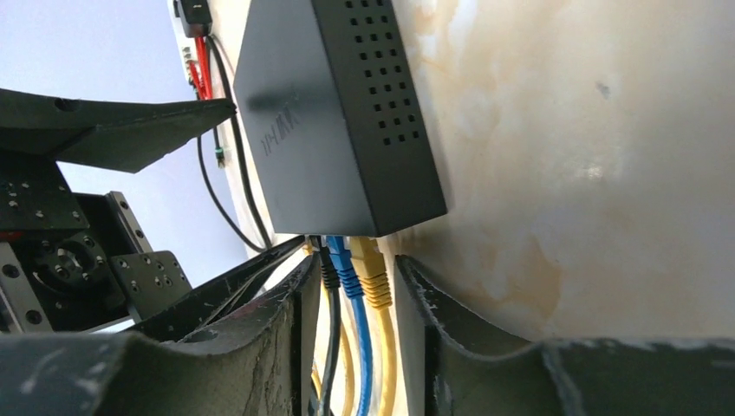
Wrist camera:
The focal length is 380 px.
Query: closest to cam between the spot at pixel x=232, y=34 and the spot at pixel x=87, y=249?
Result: The spot at pixel x=87, y=249
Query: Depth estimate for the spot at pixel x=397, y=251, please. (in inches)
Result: 6.0 inches
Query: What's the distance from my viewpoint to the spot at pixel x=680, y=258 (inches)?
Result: 2.4 inches
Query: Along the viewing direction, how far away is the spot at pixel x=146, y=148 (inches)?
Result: 8.3 inches
